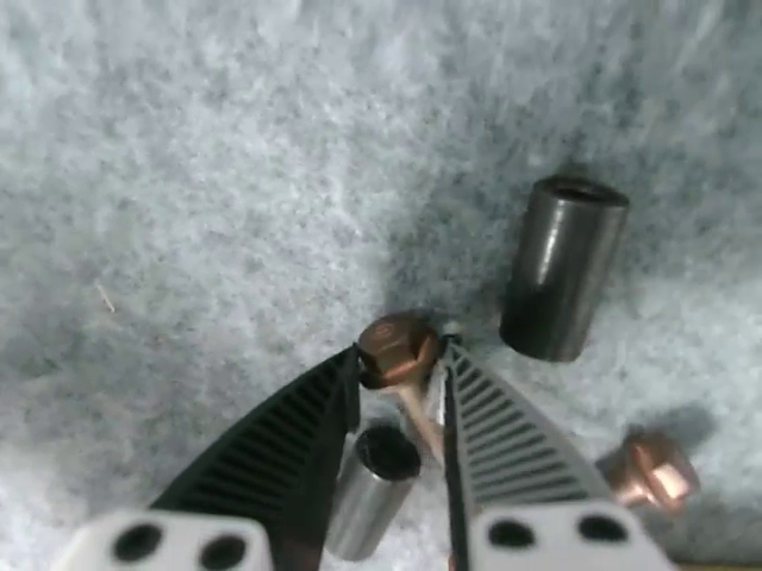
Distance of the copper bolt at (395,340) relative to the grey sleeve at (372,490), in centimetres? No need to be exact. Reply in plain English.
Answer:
The real-world distance between the grey sleeve at (372,490) and the copper bolt at (395,340) is approximately 4 cm.
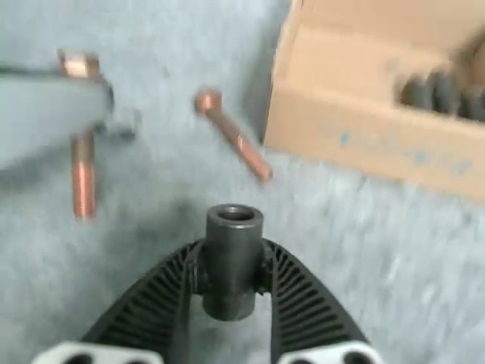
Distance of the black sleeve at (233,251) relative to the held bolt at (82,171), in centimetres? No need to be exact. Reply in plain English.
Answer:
The real-world distance between the held bolt at (82,171) and the black sleeve at (233,251) is approximately 9 cm.
